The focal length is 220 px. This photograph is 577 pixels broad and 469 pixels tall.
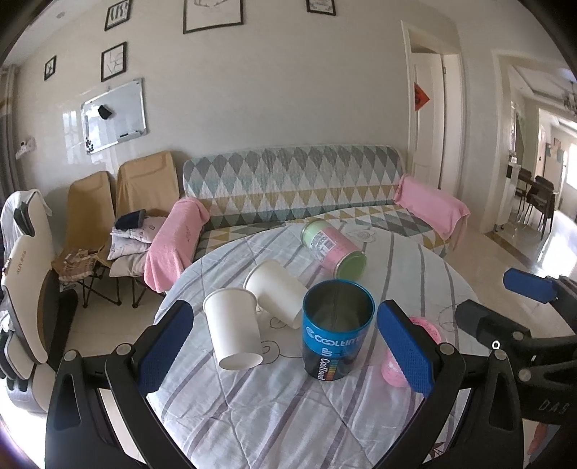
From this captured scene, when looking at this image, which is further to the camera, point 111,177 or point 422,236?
point 111,177

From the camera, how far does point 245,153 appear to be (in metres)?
1.343

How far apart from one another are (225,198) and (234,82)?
0.793 m

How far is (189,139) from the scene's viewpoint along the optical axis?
4.210 feet

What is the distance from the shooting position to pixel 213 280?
0.377 metres

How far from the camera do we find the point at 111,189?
126.7cm

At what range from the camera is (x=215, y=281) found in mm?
375

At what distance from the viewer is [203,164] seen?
1.280m

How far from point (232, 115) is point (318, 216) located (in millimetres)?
878

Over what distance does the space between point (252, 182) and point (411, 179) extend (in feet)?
3.685

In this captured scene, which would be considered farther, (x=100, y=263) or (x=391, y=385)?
(x=100, y=263)

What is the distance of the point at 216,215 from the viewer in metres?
1.314

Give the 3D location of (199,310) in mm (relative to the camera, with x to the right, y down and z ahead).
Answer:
(-130, 113, 315)

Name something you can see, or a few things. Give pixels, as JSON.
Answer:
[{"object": "blue tin", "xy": [337, 330]}]

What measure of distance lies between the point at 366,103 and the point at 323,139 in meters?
0.476

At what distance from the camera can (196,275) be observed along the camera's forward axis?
15.44 inches

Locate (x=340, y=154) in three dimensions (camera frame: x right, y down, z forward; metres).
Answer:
(0.391, -0.562, 1.398)

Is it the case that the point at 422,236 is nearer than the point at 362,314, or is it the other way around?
the point at 362,314
